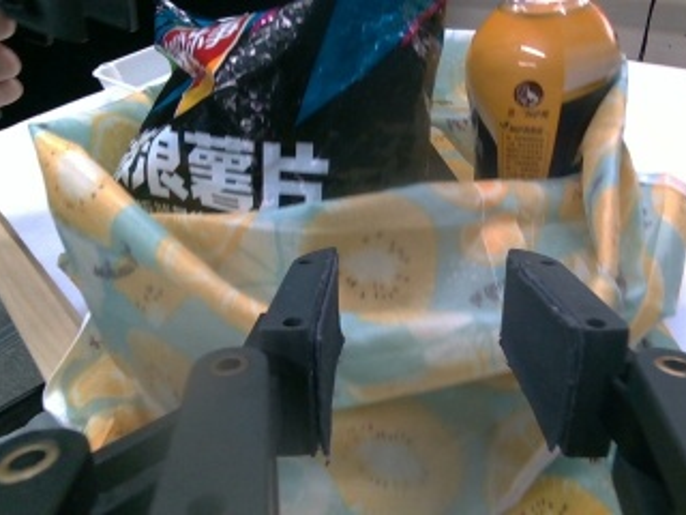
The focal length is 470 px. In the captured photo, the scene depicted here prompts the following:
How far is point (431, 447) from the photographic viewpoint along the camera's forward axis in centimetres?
13.3

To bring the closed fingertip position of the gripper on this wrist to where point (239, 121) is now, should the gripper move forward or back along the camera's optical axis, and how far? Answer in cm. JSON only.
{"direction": "forward", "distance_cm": 3.5}

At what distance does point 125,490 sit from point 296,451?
0.98 inches

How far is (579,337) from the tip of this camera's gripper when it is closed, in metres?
0.048

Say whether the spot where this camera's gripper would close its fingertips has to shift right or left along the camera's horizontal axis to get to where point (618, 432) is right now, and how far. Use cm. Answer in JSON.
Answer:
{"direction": "right", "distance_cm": 2.4}

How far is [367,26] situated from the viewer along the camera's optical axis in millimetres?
135

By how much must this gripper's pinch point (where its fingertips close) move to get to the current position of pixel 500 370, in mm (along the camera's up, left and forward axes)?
(-22, -22, 3)

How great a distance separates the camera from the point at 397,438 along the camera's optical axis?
0.438 ft

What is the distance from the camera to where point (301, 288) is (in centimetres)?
8.5

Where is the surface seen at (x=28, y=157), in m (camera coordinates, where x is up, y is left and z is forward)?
(0.104, 0.324, 0.509)

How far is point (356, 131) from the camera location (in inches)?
5.65

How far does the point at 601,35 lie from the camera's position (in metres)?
0.166

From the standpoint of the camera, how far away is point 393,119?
143mm

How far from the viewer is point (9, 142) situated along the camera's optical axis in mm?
548

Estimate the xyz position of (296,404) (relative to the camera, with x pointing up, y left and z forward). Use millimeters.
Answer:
(-23, 7, 75)

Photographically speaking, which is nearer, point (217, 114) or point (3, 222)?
point (217, 114)

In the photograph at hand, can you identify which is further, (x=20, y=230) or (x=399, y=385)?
(x=20, y=230)

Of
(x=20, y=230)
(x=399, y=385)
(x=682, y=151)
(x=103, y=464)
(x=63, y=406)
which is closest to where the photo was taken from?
(x=103, y=464)

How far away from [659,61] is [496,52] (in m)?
1.494

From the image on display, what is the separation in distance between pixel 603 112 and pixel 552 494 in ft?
0.454

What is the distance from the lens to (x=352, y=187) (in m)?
0.148

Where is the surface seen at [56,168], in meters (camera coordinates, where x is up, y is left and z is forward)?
(0.027, 0.087, 0.150)

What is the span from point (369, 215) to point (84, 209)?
0.085 meters

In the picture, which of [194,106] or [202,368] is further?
[194,106]

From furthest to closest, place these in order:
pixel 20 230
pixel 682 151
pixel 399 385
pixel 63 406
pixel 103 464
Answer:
1. pixel 20 230
2. pixel 682 151
3. pixel 63 406
4. pixel 399 385
5. pixel 103 464

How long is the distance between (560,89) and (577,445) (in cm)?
14.2
